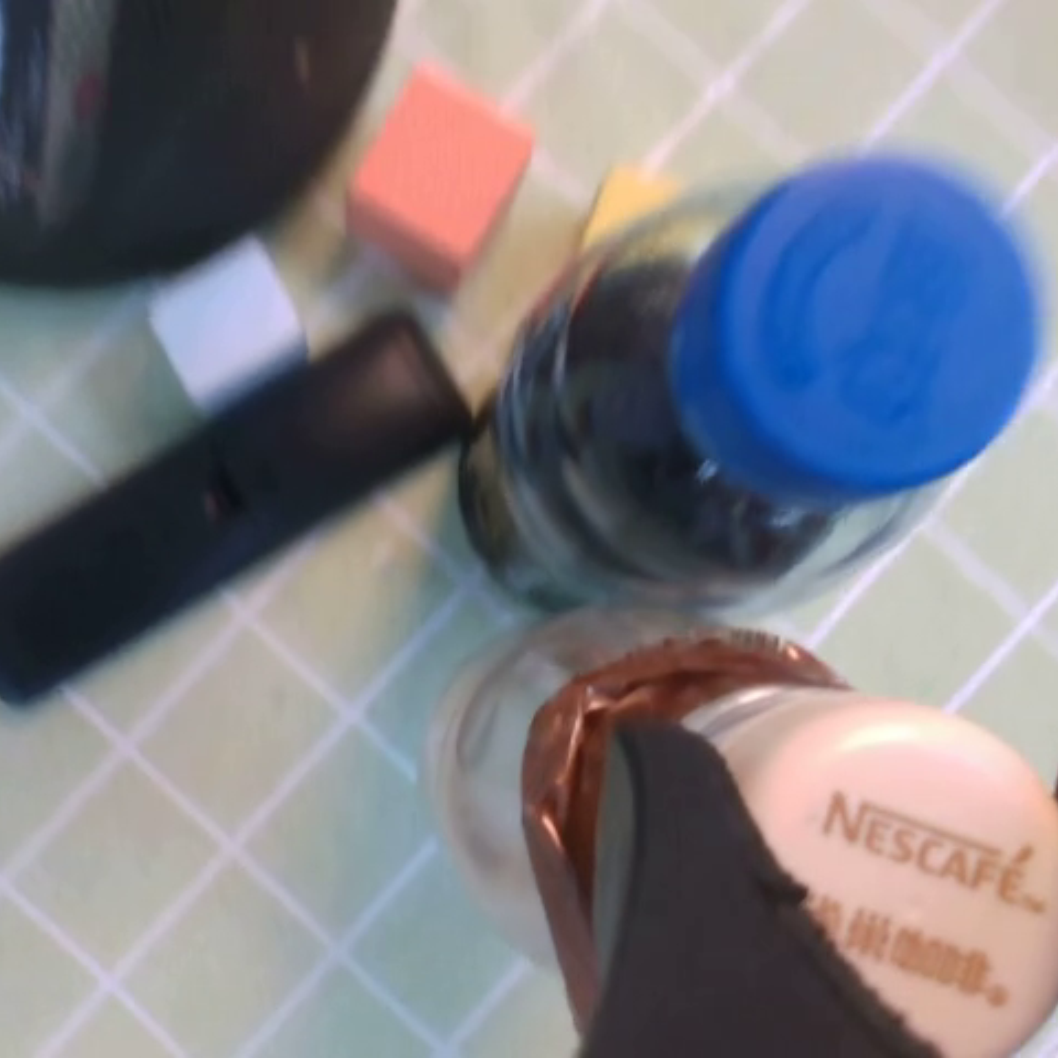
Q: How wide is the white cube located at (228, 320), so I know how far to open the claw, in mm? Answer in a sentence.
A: For the white cube located at (228, 320), the width is 33 mm.
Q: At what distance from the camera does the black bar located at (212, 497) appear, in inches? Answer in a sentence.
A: The black bar located at (212, 497) appears at a camera distance of 13.7 in.
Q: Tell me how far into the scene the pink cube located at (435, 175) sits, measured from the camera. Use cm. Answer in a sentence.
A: Relative to the camera, the pink cube located at (435, 175) sits at a depth of 33.0 cm.
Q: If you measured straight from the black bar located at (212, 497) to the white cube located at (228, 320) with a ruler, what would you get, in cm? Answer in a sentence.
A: The 3D distance between the black bar located at (212, 497) and the white cube located at (228, 320) comes to 4.7 cm.
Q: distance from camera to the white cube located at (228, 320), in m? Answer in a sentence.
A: The depth of the white cube located at (228, 320) is 0.330 m.
